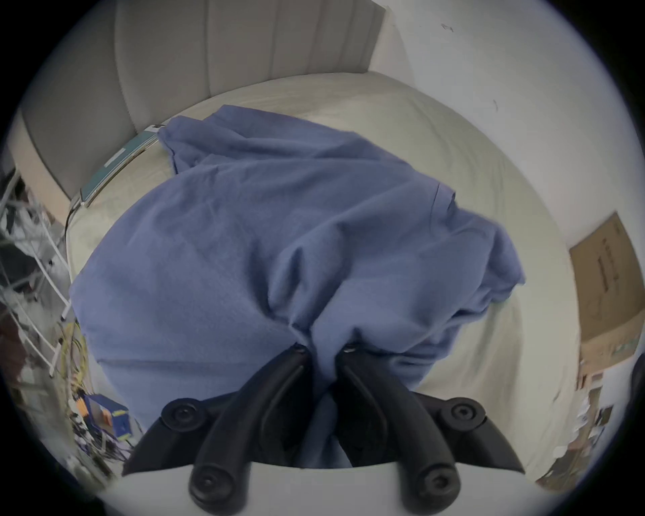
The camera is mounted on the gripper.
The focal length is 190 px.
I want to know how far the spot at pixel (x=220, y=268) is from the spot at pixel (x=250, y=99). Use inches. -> Roughly 12.4 inches
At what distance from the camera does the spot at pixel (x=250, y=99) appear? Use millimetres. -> Roughly 242 millimetres
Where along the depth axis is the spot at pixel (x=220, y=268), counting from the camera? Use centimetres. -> Roughly 12.2 centimetres
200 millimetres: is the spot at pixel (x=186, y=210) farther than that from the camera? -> No
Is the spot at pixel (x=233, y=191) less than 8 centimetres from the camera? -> No
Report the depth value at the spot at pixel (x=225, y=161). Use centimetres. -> Roughly 16.1 centimetres
